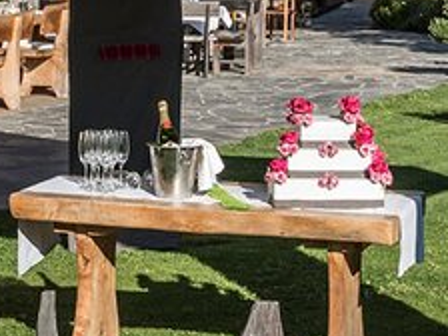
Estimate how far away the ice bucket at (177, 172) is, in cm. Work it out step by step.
Edge pixels: (173, 142), (173, 202)
Real size ~ 21.9 cm
Apparent size = 202 - 142 = 60 px
Focal length ~ 2000 px
Depth = focal length * real size / apparent size = 2000 * 21.9 / 60 = 730.0 cm
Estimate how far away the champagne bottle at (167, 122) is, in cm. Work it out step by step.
Edge pixels: (164, 99), (164, 145)
Real size ~ 17.4 cm
Apparent size = 145 - 99 = 46 px
Depth = focal length * real size / apparent size = 2000 * 17.4 / 46 = 756.5 cm
